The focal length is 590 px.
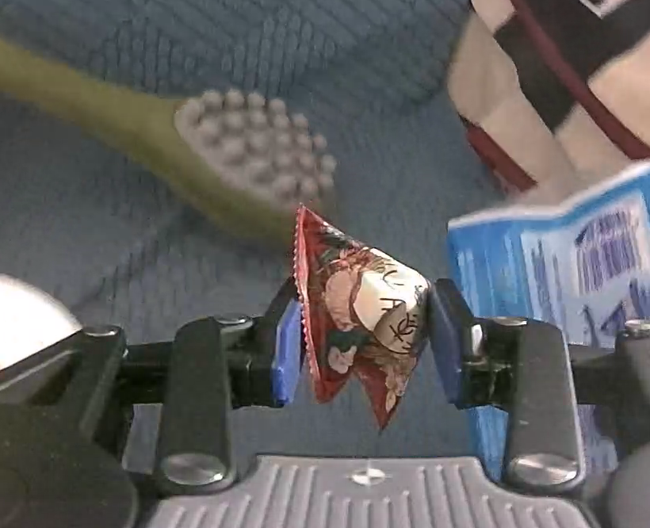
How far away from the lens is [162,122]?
0.883 ft

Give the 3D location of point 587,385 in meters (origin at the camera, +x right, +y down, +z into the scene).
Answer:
(0.044, 0.022, 0.094)

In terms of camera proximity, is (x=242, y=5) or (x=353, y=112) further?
(x=353, y=112)

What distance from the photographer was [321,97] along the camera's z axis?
0.358m

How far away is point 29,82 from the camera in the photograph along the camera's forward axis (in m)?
0.238

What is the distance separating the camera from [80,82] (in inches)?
9.83

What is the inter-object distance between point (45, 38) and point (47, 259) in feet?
0.367

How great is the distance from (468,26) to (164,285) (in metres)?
0.254

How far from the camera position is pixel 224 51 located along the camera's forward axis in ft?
1.015

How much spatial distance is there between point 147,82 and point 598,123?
10.17 inches

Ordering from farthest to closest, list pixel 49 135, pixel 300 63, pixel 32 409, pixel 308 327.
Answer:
1. pixel 300 63
2. pixel 49 135
3. pixel 308 327
4. pixel 32 409

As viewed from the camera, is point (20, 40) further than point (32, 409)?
Yes

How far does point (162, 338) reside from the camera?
279mm

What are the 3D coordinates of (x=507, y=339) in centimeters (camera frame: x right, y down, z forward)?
(3.4, 1.5, 10.8)

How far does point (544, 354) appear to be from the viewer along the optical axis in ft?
0.303

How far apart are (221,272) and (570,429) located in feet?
0.826

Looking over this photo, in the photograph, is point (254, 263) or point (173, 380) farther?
point (254, 263)

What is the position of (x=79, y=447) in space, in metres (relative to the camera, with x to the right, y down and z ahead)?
(-0.030, 0.024, 0.067)

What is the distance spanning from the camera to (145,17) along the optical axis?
275mm

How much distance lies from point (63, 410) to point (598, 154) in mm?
323

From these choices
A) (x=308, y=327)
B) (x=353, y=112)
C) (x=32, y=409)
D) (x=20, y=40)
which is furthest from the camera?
(x=353, y=112)

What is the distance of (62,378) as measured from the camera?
8.7 cm

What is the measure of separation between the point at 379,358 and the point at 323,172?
0.569ft
